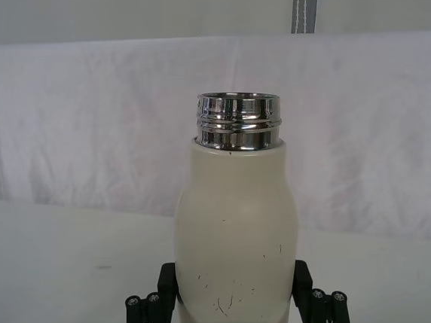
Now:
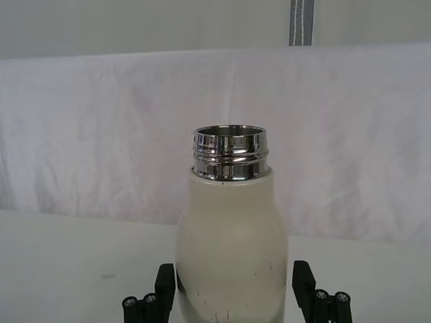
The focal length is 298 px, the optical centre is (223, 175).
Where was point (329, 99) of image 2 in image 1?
[333, 88]
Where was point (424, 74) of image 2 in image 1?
out of view
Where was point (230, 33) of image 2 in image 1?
[231, 22]
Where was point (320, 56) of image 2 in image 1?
[324, 44]
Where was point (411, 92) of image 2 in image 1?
[417, 82]
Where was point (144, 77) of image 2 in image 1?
[142, 64]
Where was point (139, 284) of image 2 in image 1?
[136, 278]
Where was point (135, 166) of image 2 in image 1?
[132, 157]
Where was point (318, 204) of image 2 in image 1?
[319, 197]
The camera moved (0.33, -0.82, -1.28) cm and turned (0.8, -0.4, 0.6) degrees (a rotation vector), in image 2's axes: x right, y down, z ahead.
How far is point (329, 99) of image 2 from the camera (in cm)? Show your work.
Match in image 1: (333, 88)
Lens distortion: small
Corrected for the turn = (333, 88) rotated by (-0.8, 0.4, -0.6) degrees = (334, 91)
Disparity in y = 91 - 99 = -8 px, too small to triangulate
Estimated depth ≈ 49.3 cm
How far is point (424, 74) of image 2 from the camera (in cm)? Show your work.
Match in image 1: out of view, so can't triangulate
Estimated depth ≈ 45.4 cm
